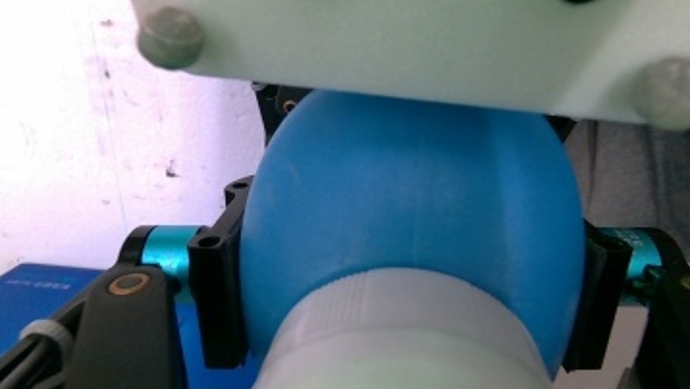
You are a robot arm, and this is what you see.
Measured from the camera, is pixel 288,274 farther than the white cap at pixel 398,359?
A. Yes
B. No
A
Camera-to-pixel 613,137 range?
A. 21.6 cm
B. 36.6 cm
B
Which of pixel 14,77 and pixel 282,189 is at the greater distance from the camera?
A. pixel 14,77
B. pixel 282,189
A
Give the depth of pixel 340,118 relative to the camera.
A. 7.4 cm
B. 3.4 cm
A
Taking 20 cm as the threshold, is pixel 569,197 beyond it from the camera?
A. No
B. Yes
A
